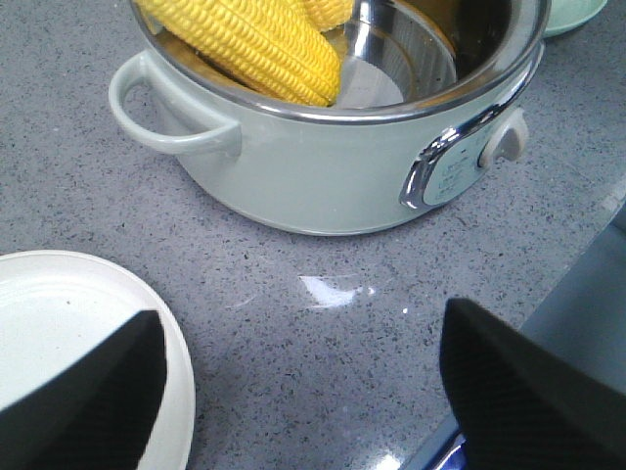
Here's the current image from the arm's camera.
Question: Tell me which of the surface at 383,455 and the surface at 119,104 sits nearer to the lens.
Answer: the surface at 119,104

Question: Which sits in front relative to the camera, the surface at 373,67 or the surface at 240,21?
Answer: the surface at 240,21

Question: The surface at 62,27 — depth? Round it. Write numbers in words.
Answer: forty-four centimetres

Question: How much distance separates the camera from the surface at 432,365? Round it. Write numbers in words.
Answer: thirty centimetres

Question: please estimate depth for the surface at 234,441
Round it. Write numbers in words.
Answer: twenty-eight centimetres

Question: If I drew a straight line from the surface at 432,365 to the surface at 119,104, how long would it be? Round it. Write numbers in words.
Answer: twenty-four centimetres

